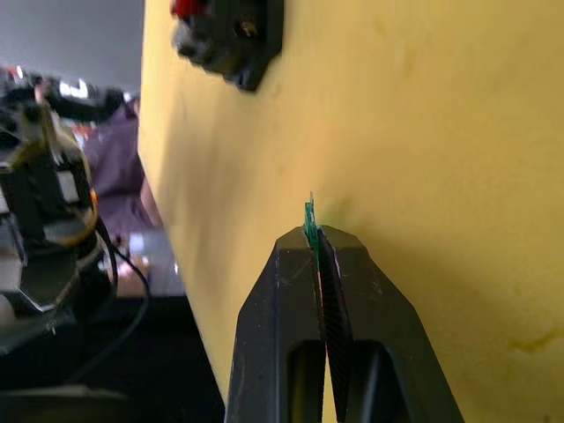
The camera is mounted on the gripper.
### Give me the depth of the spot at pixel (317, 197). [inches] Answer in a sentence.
The spot at pixel (317, 197) is at a depth of 4.7 in.

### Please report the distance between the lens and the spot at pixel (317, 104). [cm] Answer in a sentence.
In camera coordinates, the spot at pixel (317, 104) has a depth of 12.0 cm.

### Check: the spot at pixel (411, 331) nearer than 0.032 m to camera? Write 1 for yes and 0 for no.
0

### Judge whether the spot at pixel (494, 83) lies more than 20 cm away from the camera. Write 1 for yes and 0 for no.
0

